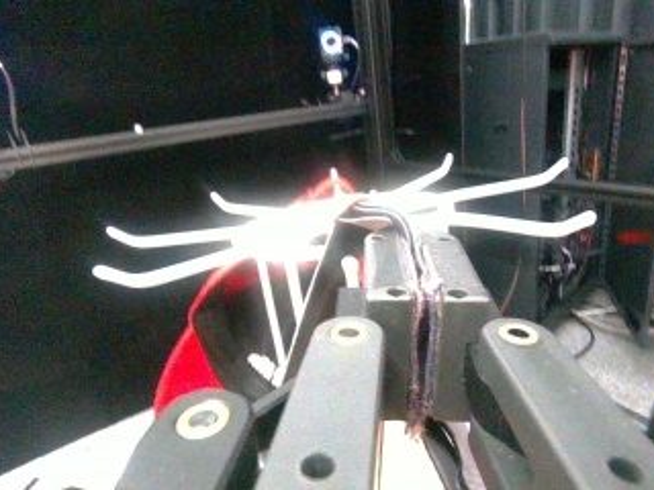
If you measured straight from the surface at (19,427) to the surface at (19,186) with a ruler, what would you get?
Answer:
571 mm
Estimate the real-world distance between the surface at (39,194) and the surface at (550,33).
Answer:
1483 mm
How far from the camera would you say the surface at (19,427) is?
Answer:
1110 mm
Estimate the real-world distance between the surface at (393,154) and the surface at (129,219).
Answer:
848 mm
Let me know the depth of the surface at (39,194).
Answer:
1046 mm
Is the surface at (19,186) or the surface at (550,33) the nearer one?
Answer:
the surface at (19,186)
distance camera the surface at (129,219)
Answer:
1163 mm
